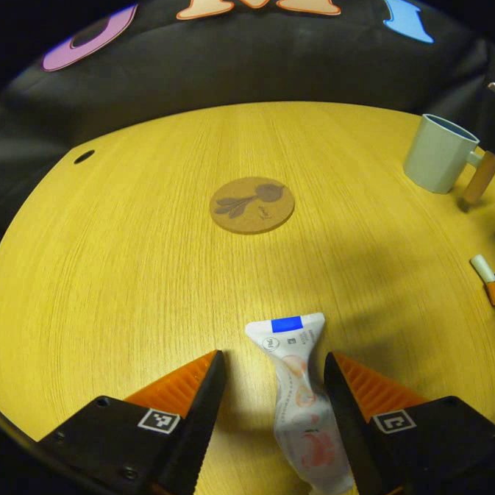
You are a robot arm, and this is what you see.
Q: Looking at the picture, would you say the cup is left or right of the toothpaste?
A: right
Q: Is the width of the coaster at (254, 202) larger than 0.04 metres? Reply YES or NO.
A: YES
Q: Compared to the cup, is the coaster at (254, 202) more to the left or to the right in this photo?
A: left
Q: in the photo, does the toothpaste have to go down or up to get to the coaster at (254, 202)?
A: up
